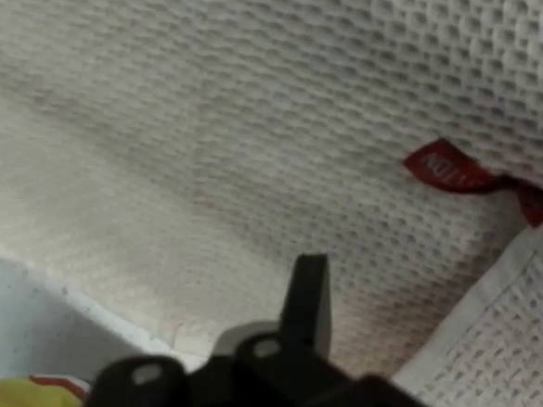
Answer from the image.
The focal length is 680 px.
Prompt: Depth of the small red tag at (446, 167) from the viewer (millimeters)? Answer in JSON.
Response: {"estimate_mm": 173}

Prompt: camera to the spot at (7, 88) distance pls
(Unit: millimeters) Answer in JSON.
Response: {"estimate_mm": 235}

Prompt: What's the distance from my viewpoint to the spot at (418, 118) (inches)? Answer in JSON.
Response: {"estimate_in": 6.7}

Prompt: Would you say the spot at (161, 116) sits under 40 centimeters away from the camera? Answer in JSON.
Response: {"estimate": true}

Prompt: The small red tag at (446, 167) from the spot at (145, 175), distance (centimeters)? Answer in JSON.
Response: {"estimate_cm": 10.1}

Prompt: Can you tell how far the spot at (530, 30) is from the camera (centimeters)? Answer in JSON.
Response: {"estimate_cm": 14.6}

